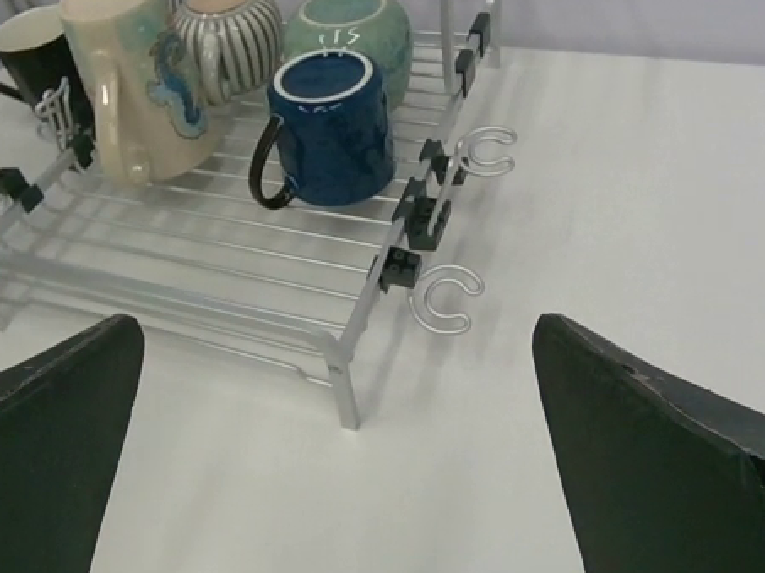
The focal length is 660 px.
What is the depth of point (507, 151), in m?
0.578
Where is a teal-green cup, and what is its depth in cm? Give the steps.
Position in the image: (358, 19)
Endpoints: (299, 8), (410, 64)
Size in pixels = sqrt((410 - 299)**2 + (64 - 8)**2) = 124 px
Real size ~ 10.1 cm
Distance = focal length * real size / size in pixels = 660 * 10.1 / 124 = 53.8 cm
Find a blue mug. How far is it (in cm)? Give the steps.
Position in the image: (328, 125)
Endpoints: (315, 51), (323, 205)
Size in pixels = sqrt((323 - 315)**2 + (205 - 51)**2) = 154 px
Real size ~ 11.2 cm
Distance = focal length * real size / size in pixels = 660 * 11.2 / 154 = 48.0 cm
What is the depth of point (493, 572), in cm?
34.3
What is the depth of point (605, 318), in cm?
44.4
